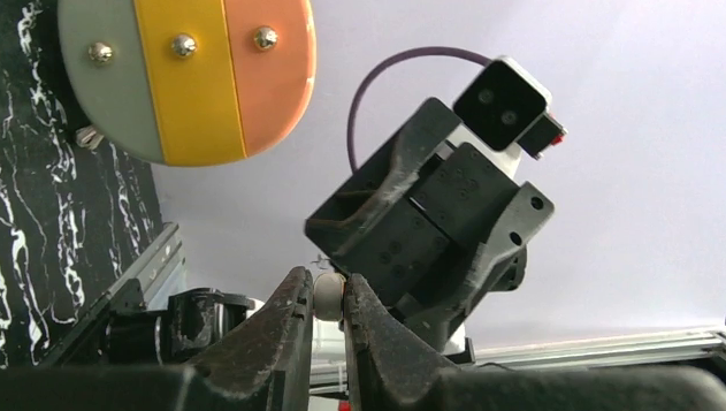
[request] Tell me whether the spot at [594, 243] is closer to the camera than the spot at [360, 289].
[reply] No
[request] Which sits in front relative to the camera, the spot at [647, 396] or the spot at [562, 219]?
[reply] spot at [647, 396]
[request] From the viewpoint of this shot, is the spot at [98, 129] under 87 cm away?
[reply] Yes
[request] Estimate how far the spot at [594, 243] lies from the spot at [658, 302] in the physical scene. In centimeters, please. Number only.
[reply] 18.3
